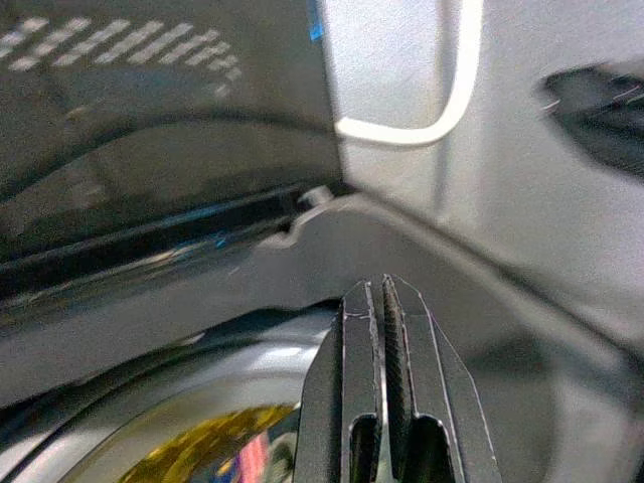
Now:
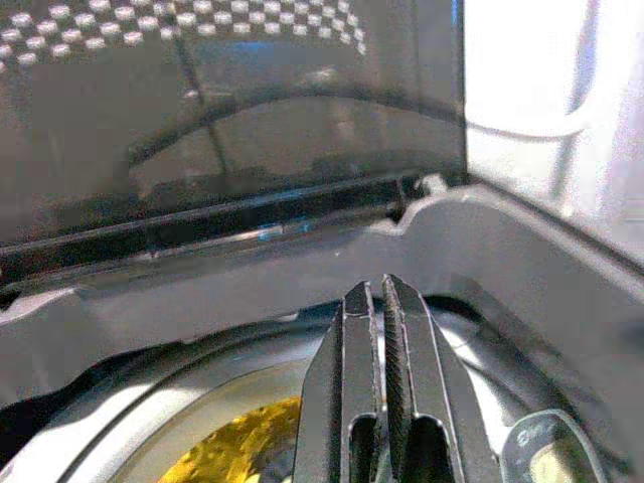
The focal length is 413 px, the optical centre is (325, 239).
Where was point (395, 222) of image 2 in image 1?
[288, 235]
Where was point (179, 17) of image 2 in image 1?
[39, 48]
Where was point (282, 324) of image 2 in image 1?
[186, 347]
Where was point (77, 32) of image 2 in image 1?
out of view
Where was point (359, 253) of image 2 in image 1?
[256, 266]
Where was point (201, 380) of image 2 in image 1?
[107, 418]
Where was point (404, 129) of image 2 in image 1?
[286, 146]
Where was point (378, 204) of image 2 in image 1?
[271, 219]
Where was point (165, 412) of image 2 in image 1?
[67, 459]
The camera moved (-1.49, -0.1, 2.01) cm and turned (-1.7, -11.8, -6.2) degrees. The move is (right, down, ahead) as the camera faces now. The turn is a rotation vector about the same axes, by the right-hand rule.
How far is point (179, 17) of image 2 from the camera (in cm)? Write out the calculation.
Match in image 1: (39, 48)
Lens distortion: small
Corrected for the turn = (39, 48) rotated by (1.7, 11.8, 6.2) degrees = (167, 31)
Disparity in y = 31 − 17 = 14 px
Pixels from centre = 31 − 239 = -208 px
Depth = (focal length × move down − pixels from centre × move ahead) ÷ disparity = (413 × (-0.1) − (-208) × 2.01) ÷ 14 = (-41.3 − (-418.08)) ÷ 14 = 376.78 ÷ 14 = 26.9 cm
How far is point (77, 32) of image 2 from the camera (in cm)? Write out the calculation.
Match in image 1: out of view, so can't triangulate
Estimated depth ≈ 26.7 cm
